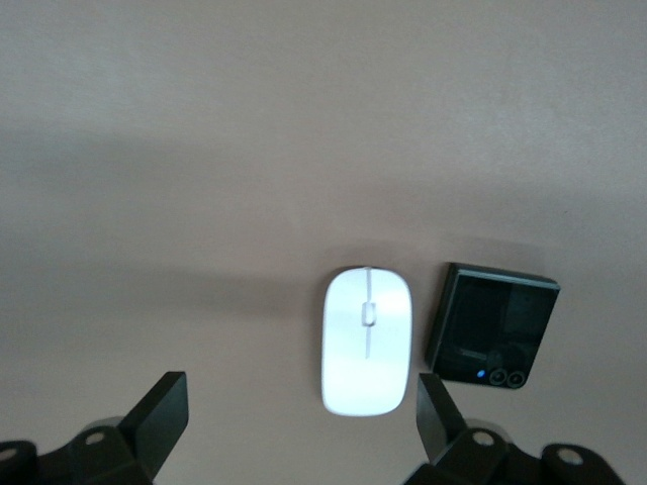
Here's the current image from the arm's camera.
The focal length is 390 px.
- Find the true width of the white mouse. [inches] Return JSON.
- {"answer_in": 2.2}
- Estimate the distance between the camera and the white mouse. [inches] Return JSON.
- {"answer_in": 9.8}
